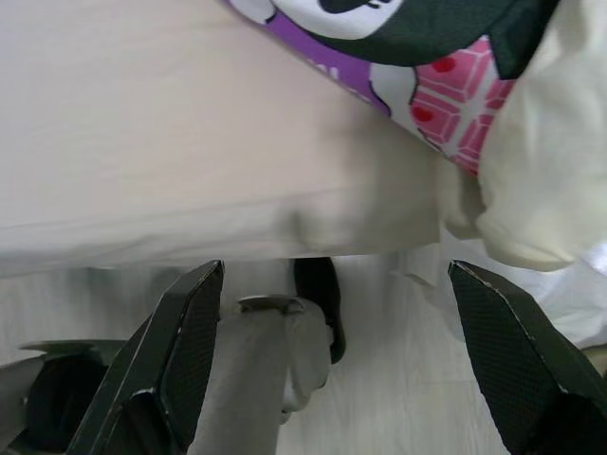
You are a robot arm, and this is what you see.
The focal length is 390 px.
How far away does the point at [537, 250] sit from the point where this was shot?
roughly 0.135 metres
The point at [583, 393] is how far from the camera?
roughly 0.065 metres
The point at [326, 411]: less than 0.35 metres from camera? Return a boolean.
false
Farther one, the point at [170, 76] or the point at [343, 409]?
the point at [343, 409]
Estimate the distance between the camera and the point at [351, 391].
roughly 0.680 metres
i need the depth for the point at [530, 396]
roughly 0.080 metres
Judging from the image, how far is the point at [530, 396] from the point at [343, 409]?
roughly 0.674 metres
